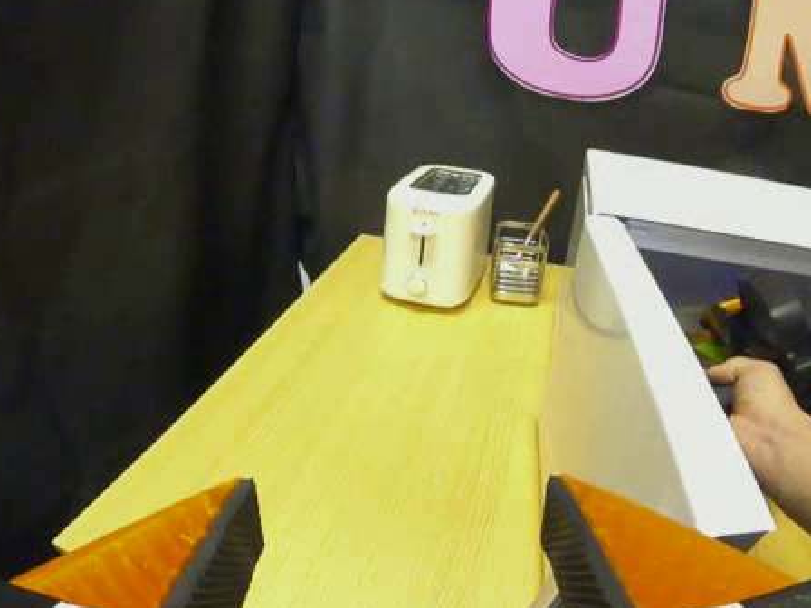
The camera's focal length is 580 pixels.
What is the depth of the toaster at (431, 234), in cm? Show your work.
Actual span: about 13.0 cm
Edge pixels: (383, 226), (486, 243)
Span in pixels = sqrt((486 - 383)^2 + (243 - 226)^2) = 104 px
Depth = focal length * actual span / span in pixels = 580 * 13.0 / 104 = 72.5 cm
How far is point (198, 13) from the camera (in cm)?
63.2
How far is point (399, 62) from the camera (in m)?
0.856
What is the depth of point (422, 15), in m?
0.822
